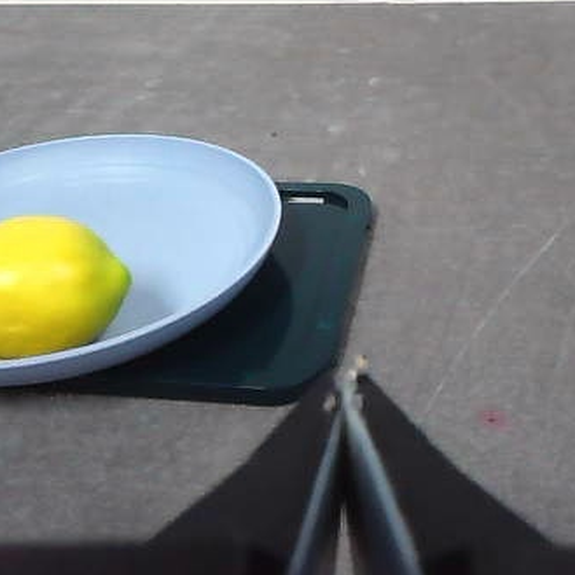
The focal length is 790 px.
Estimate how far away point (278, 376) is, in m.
0.307
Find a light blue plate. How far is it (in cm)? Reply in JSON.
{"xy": [184, 208], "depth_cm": 40.6}
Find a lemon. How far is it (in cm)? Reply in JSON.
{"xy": [28, 285], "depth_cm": 28.4}
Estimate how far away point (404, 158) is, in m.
0.471
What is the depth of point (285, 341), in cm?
32.6
